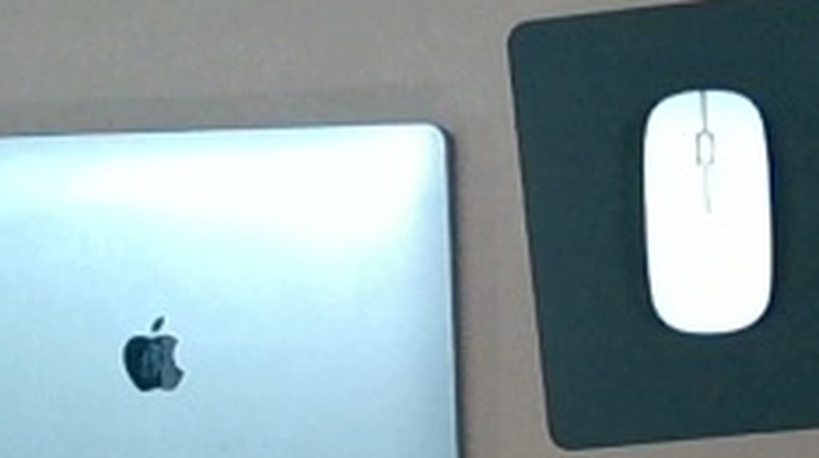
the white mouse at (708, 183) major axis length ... 0.113 m
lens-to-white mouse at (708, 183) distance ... 0.634 m
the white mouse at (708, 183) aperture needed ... 0.057 m
